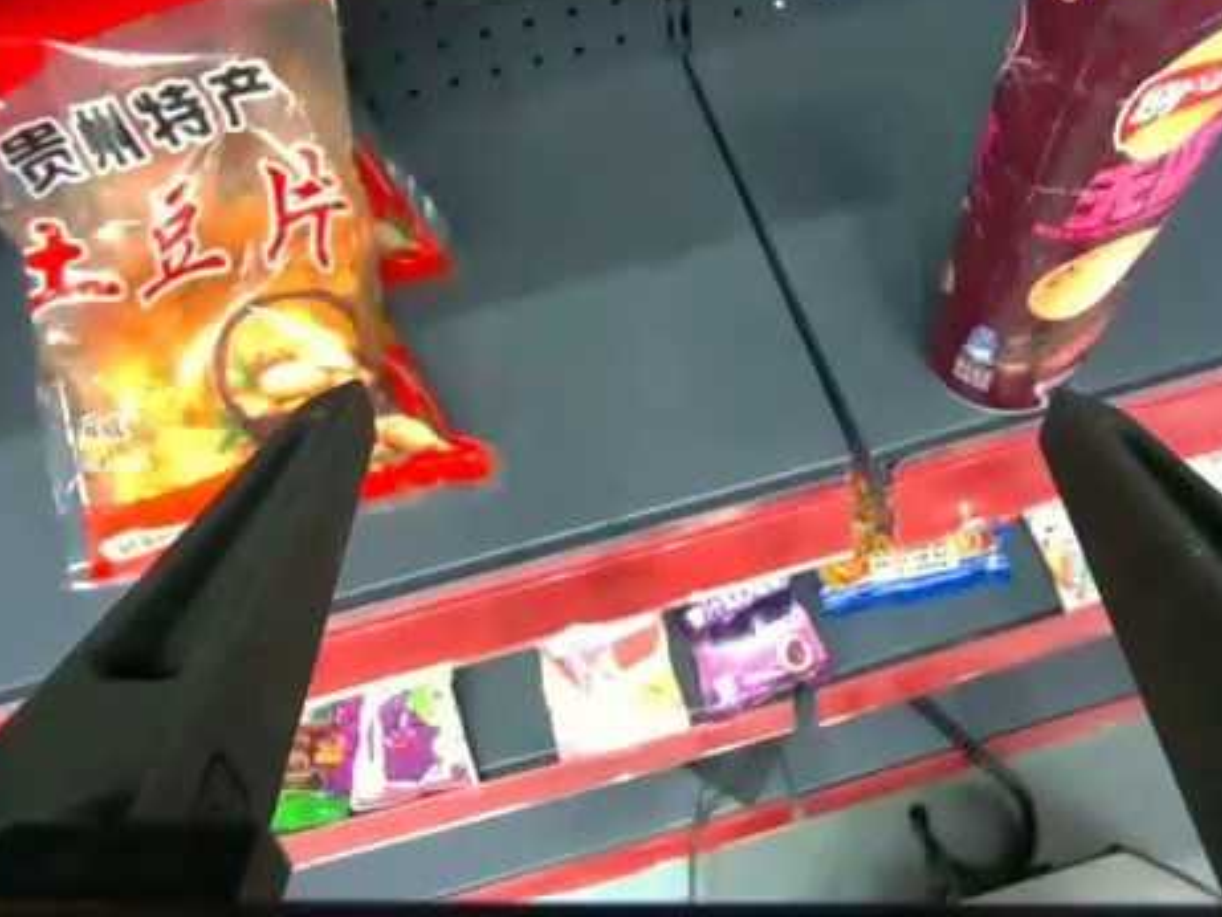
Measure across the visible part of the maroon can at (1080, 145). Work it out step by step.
Actual size ≈ 6.9 cm
Endpoints: (994, 94), (1176, 203)
Apparent size = √((1176 − 994)² + (203 − 94)²) = 212 px
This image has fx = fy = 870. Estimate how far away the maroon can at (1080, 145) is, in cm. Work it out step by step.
Depth = focal length × actual size ÷ apparent size = 870 × 6.9 ÷ 212 = 28.3 cm
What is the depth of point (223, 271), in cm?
33.7
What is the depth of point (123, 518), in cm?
37.2
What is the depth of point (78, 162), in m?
0.334
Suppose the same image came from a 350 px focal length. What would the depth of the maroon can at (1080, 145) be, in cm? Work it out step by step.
Depth = focal length × actual size ÷ apparent size = 350 × 6.9 ÷ 212 = 11.4 cm
